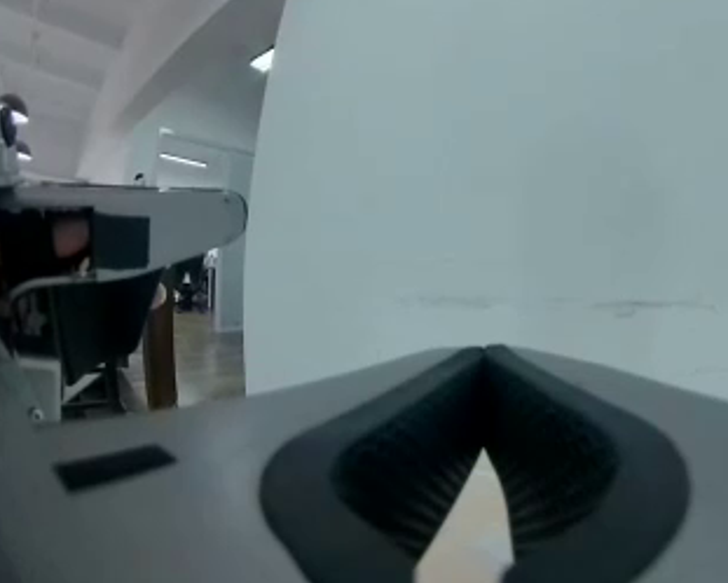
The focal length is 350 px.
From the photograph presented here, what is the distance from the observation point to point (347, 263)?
2.553ft

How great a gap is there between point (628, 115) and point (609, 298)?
271 mm

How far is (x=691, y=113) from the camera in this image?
29.5cm

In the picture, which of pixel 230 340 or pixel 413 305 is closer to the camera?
pixel 413 305

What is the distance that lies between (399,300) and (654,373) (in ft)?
1.455

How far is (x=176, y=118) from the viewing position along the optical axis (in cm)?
412.8

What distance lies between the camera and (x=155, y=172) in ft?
13.728

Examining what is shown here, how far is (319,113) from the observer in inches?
32.93

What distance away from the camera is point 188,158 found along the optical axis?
458.0 cm

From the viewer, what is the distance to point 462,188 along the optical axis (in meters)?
0.568

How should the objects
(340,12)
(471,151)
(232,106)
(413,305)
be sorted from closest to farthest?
(471,151), (413,305), (340,12), (232,106)

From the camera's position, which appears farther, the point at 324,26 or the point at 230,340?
the point at 230,340

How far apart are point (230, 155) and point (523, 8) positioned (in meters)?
5.095

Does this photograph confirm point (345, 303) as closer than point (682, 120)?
No

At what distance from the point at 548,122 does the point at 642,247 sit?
0.240m

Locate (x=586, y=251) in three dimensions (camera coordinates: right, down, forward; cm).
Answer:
(30.9, -4.1, 43.5)

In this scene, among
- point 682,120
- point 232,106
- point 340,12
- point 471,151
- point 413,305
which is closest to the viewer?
point 682,120

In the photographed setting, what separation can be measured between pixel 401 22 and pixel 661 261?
28.30 inches

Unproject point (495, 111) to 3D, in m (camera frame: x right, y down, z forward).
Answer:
(0.211, -0.297, 0.508)

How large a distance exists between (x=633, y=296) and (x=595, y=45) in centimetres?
39.6

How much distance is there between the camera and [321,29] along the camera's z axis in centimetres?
84.1

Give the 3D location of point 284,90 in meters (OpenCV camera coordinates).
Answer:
(-0.266, -0.567, 0.956)

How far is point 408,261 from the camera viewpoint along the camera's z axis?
66.2 centimetres
